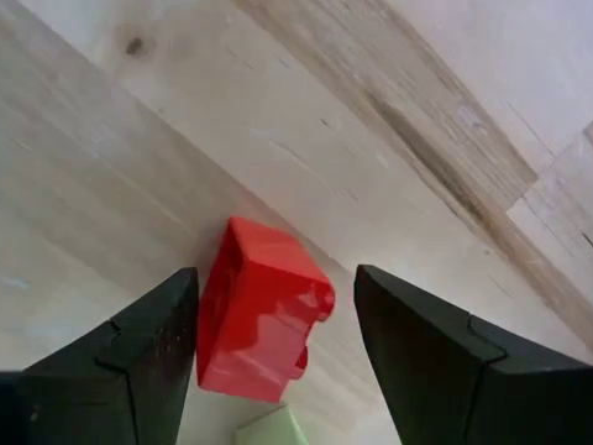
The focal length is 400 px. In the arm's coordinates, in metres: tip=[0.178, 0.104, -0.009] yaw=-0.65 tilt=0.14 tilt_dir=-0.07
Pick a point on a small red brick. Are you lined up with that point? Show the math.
Small red brick: at (260, 308)
Going straight down, the gripper lands at: (286, 289)
Gap right in the image: about -0.011 m
Gap up in the image: about 0.008 m, after correcting for the viewing angle (in raw pixels, the point is below the landing spot)
Image right, in the arm's axes = (cos(yaw), sin(yaw)) = (cos(-0.65), sin(-0.65)) = (0.796, -0.605)
Image up, in the arm's axes = (-sin(yaw), cos(yaw)) = (0.605, 0.796)
Move = gap right * image right + gap up * image up = -0.011 * (0.796, -0.605) + 0.008 * (0.605, 0.796) = (-0.004, 0.013) m
Goal = tip + move = (0.178, 0.104) + (-0.004, 0.013) = (0.174, 0.117) m
Distance to move = sqrt((-0.004)^2 + 0.013^2) = 0.014 m
Lined up (within 0.02 m)? 0.014 < 0.02, so yes
